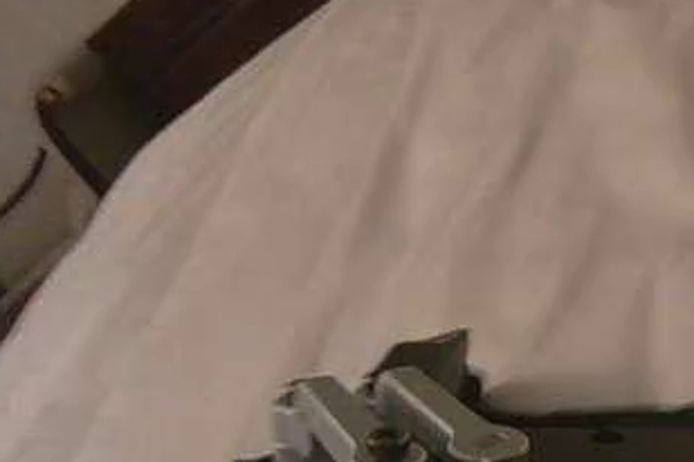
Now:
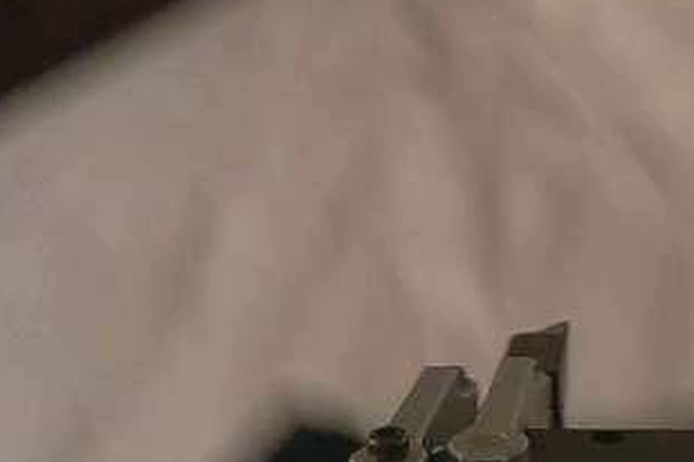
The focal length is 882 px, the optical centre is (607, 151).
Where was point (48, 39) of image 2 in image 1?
[224, 17]
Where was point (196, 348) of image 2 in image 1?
[405, 274]
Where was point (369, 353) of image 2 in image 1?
[587, 263]
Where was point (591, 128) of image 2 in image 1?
out of view
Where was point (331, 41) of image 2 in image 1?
out of view
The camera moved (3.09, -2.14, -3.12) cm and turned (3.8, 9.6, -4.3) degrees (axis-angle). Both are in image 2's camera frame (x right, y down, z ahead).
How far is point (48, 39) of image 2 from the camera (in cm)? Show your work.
Same point in image 1: (224, 17)
Lens distortion: too large to triangulate
Estimated depth ~ 262.9 cm
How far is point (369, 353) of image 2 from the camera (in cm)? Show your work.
Same point in image 1: (587, 263)
Lens distortion: small
With the camera's turn undone = (587, 263) rotated by (-3.8, -9.6, 4.3) degrees = (425, 318)
Disparity in x = 425 - 369 = 56 px
Pixels from centre = 425 - 607 = -182 px
Depth = (focal length * move right - pixels from centre * move ahead) / disparity = (882 * 3.09 - (-182) * (-3.12)) / 56 = (2725.38 - 567.84) / 56 = 2157.54 / 56 = 38.5 cm
